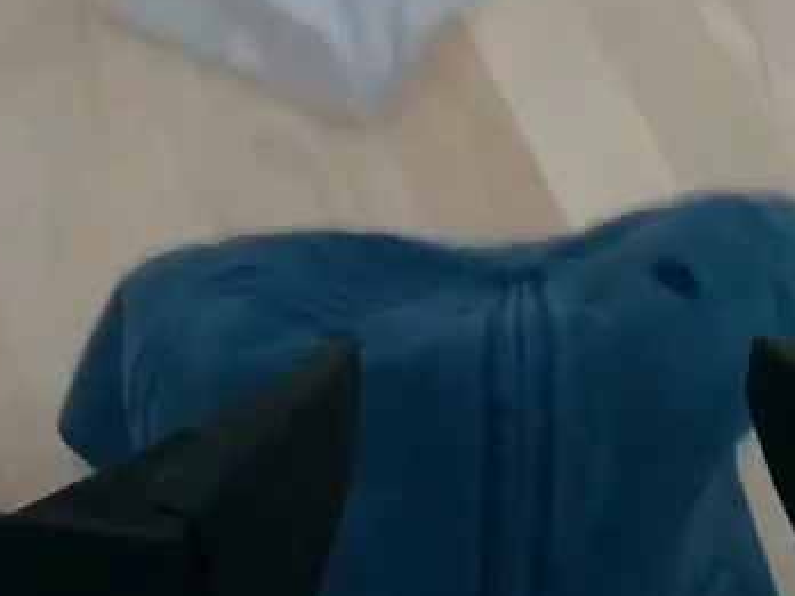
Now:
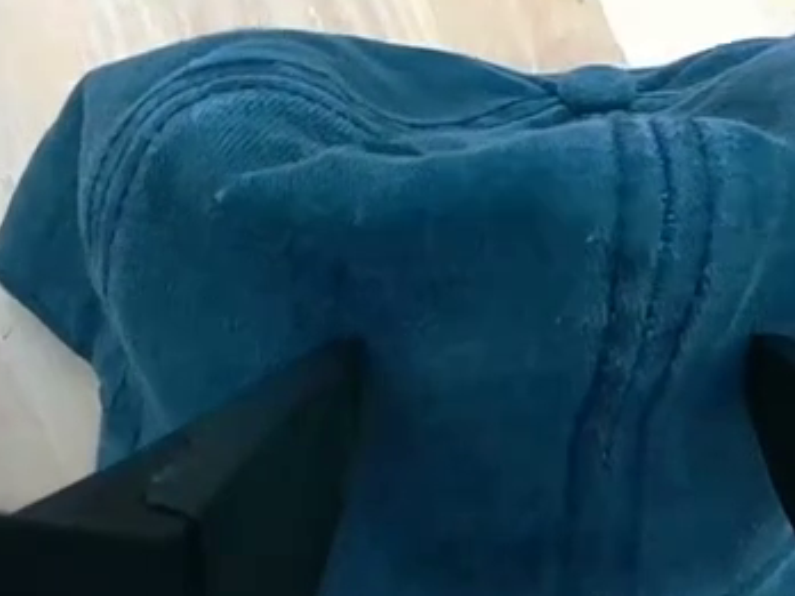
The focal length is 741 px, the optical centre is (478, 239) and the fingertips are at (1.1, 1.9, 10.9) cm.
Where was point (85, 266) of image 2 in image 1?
[129, 432]
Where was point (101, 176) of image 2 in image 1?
[138, 367]
